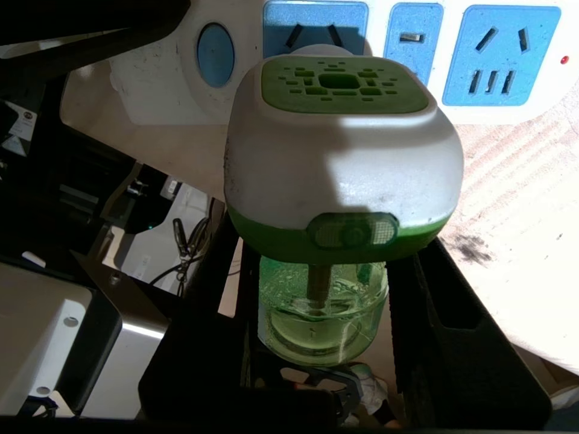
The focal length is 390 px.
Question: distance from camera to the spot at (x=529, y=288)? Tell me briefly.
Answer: 0.261 metres, roughly.

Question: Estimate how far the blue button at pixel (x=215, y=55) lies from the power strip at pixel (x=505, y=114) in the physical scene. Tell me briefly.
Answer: Somewhere around 0.139 metres.

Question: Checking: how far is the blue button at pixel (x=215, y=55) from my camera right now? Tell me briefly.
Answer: Maybe 0.162 metres.

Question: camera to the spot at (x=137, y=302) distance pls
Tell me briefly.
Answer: It's 0.364 metres away.

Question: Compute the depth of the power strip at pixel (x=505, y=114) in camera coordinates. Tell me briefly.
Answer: Approximately 0.189 metres.

